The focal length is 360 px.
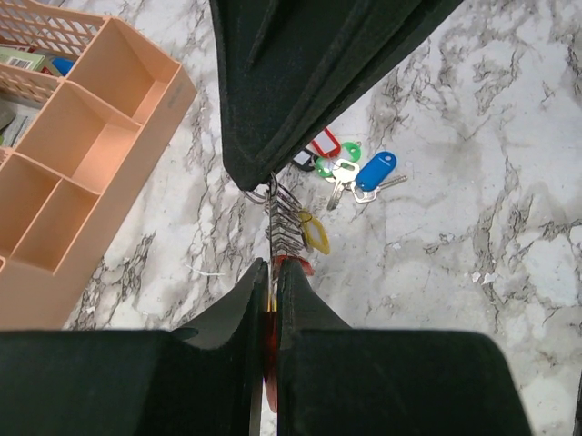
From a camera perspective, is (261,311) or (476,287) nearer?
(261,311)

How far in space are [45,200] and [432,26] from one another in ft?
1.207

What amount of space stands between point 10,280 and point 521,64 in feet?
1.648

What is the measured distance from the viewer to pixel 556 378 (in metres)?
0.259

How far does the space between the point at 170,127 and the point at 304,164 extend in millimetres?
156

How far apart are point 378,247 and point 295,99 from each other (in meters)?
0.238

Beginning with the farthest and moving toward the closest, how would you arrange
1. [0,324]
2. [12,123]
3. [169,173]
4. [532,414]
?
[12,123] > [169,173] > [0,324] > [532,414]

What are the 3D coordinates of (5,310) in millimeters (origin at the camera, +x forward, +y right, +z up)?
(275, -225, -68)

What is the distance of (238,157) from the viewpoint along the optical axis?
0.369 feet

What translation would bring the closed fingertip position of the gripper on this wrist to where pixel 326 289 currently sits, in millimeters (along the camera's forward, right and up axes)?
(158, 35, -39)

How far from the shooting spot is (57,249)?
0.334 m

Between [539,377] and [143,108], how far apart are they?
1.512ft

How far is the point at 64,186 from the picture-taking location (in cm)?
32.0

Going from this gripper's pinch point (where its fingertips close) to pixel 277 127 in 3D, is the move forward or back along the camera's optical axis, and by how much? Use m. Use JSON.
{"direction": "back", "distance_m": 0.049}

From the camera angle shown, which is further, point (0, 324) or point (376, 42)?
point (0, 324)

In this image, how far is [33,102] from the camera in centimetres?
40.9

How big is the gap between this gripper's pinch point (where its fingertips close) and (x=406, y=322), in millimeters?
181

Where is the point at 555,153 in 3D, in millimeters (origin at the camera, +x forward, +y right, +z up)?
(320, 237, 63)

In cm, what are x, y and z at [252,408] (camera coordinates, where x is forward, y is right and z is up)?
(6.9, -0.8, -3.6)

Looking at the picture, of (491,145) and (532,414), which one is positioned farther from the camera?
(491,145)

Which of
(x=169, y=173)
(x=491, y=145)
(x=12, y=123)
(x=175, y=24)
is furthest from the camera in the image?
(x=175, y=24)

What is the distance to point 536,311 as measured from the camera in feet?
0.907

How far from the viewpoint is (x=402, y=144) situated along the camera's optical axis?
347mm

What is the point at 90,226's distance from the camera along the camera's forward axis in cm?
32.6

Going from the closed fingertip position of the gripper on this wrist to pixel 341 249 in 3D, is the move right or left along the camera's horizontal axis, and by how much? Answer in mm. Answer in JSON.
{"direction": "right", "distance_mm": 49}

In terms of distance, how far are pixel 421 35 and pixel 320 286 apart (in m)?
0.237

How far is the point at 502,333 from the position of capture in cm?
27.4
